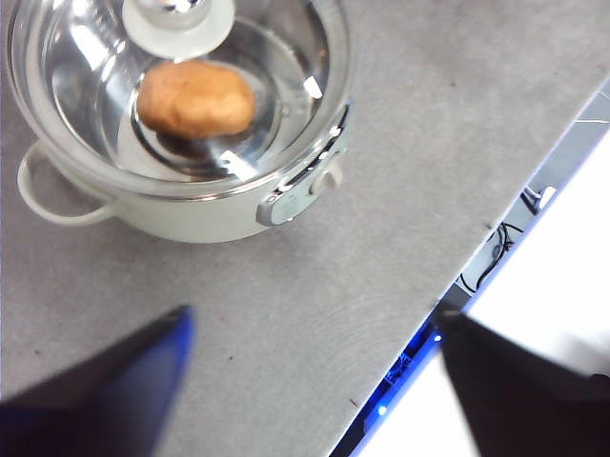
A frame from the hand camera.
With respect to the gripper tips, the lateral displacement of the lid seen at <77, 66> is 18.0 centimeters to the left.
Moving straight along its axis, the tool tip reaches the level of the lid seen at <77, 66> after 24.2 centimeters.
